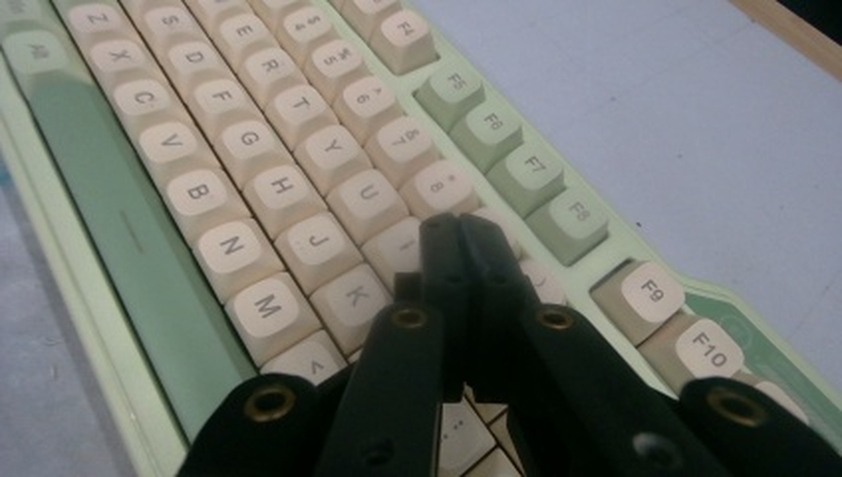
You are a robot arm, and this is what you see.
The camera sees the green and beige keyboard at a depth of 11 centimeters.
